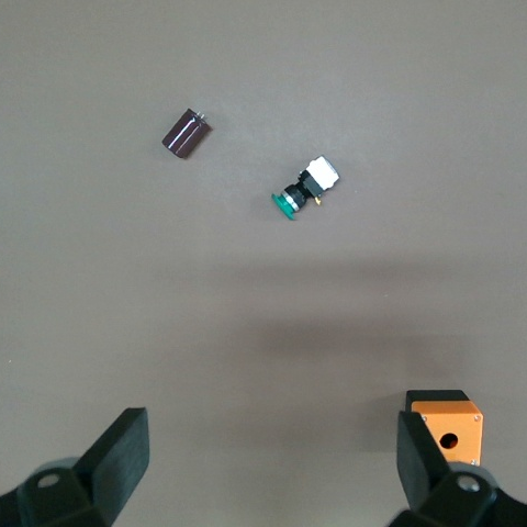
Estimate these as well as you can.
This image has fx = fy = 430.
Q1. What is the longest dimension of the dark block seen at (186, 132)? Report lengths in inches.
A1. 2.2 inches

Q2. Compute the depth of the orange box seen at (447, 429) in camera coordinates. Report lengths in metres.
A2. 0.500 metres

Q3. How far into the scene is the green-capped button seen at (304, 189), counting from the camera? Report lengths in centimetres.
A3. 49.3 centimetres

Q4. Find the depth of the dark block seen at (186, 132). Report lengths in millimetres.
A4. 484 millimetres

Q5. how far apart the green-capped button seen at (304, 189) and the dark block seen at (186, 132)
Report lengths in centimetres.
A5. 15.0 centimetres

